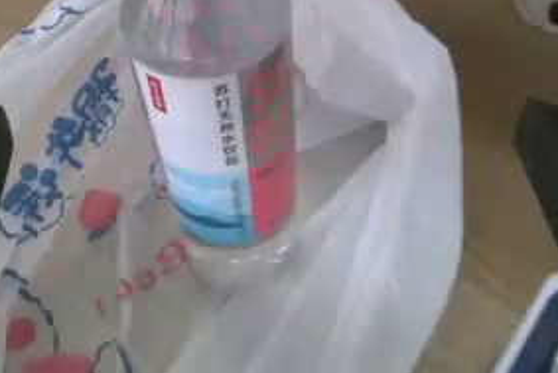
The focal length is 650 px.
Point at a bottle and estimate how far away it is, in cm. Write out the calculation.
Position in the image: (204, 12)
Edge pixels: (133, 55), (291, 50)
Size in pixels = sqrt((291 - 133)^2 + (55 - 50)^2) = 158 px
True size: about 5.3 cm
Distance from the camera = focal length * true size / size in pixels = 650 * 5.3 / 158 = 21.8 cm
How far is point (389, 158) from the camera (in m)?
0.325
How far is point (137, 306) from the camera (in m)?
0.323
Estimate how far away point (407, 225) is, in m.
0.297
